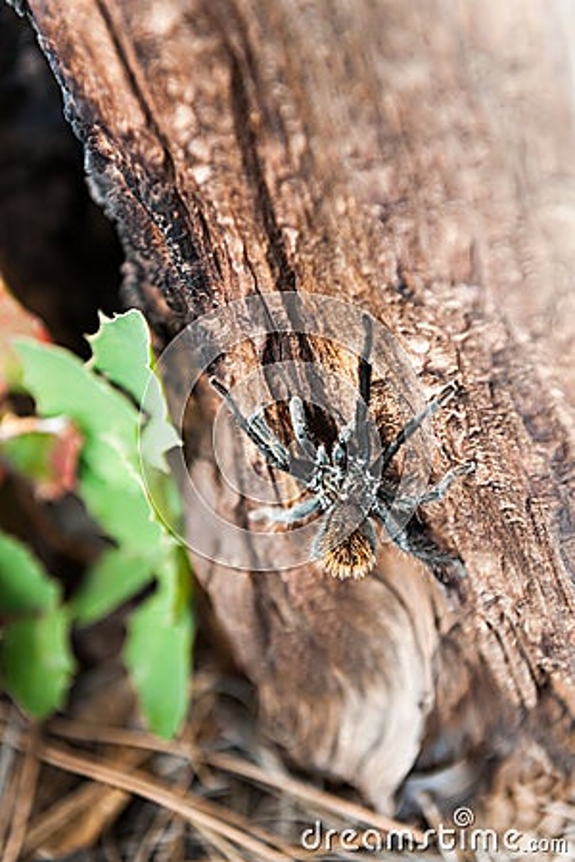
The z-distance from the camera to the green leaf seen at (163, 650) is 49.3 cm.
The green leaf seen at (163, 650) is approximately 2.1 cm in width.
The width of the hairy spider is 8.4 cm.
